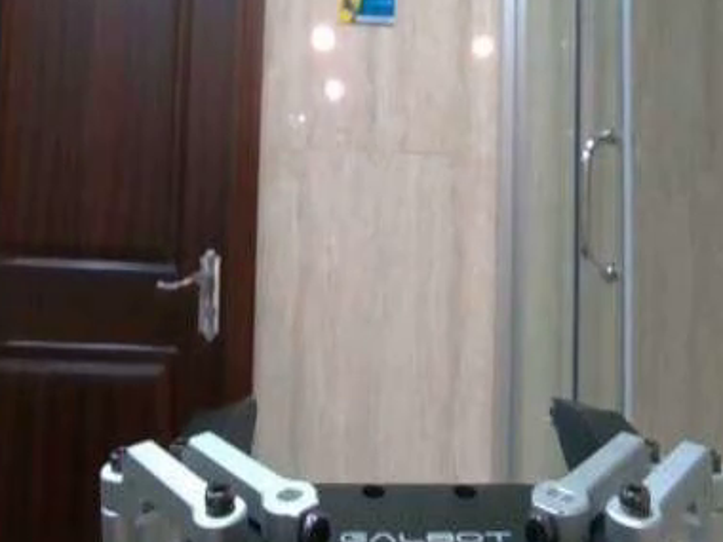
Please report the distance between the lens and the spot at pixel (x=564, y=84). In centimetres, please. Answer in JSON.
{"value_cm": 123}

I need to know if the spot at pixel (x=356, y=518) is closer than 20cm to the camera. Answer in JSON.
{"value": true}

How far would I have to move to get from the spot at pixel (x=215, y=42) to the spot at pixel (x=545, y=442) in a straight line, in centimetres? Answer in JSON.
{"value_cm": 97}

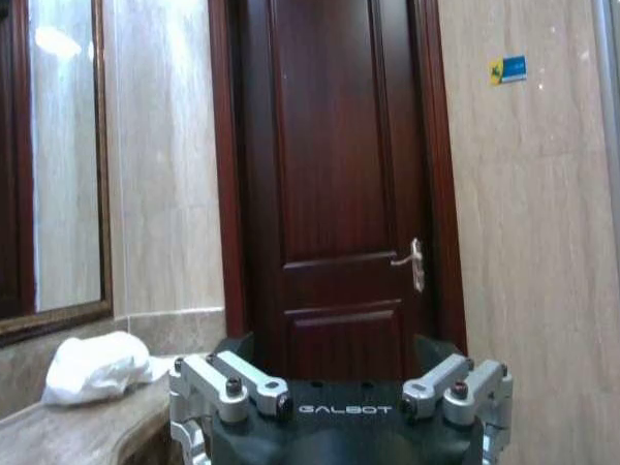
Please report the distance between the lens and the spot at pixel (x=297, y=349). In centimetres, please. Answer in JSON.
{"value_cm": 129}

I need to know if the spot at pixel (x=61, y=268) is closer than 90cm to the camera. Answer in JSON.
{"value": false}

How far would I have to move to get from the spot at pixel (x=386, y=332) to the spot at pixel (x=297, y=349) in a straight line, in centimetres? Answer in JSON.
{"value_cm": 34}

